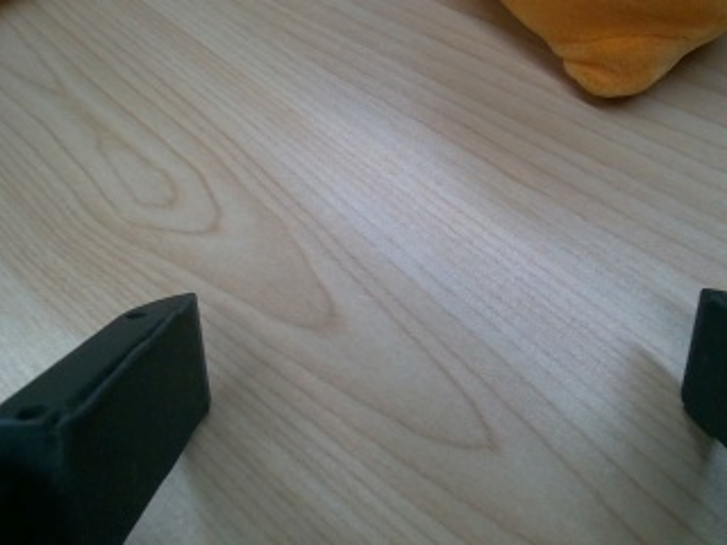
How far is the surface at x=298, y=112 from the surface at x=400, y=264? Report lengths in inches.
2.1 inches.

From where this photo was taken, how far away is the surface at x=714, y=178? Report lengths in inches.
4.5 inches.

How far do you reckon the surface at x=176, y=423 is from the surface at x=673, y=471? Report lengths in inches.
3.4 inches.

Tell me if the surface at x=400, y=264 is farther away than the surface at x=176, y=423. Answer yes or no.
Yes.

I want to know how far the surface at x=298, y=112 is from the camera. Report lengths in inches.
5.2 inches.

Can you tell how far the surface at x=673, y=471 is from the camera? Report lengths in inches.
3.4 inches.

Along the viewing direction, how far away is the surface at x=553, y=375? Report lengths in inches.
3.8 inches.

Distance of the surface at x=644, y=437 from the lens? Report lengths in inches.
3.5 inches.

